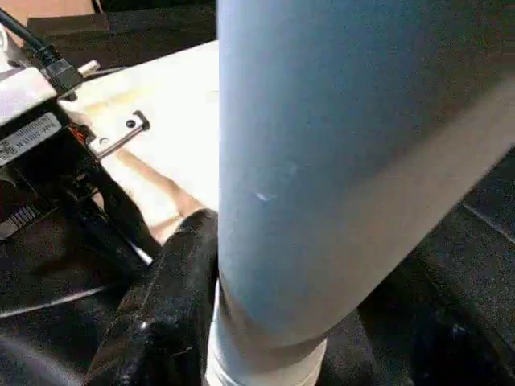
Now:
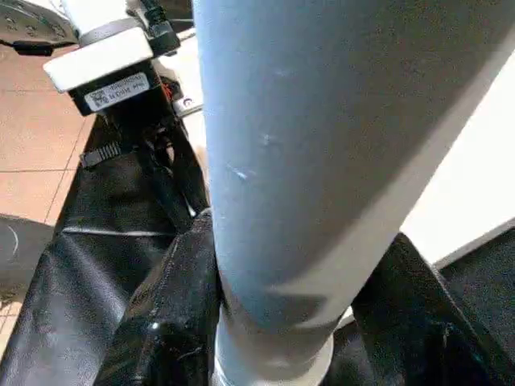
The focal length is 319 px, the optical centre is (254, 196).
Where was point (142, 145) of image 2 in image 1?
[63, 196]
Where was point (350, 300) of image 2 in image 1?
on the gripper
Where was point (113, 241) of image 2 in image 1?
[46, 314]
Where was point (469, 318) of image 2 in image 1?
on the gripper
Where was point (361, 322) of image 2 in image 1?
on the gripper
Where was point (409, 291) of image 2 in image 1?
on the gripper
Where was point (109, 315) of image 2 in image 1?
out of view
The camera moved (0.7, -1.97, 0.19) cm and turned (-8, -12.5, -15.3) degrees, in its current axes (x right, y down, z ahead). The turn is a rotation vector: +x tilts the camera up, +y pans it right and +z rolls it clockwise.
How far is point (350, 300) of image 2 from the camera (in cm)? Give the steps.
Match in image 1: it moves with the camera, so can't triangulate
Depth by eye: about 8.4 cm
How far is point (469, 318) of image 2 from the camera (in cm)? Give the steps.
Match in image 1: it moves with the camera, so can't triangulate
Depth by eye: about 6.3 cm
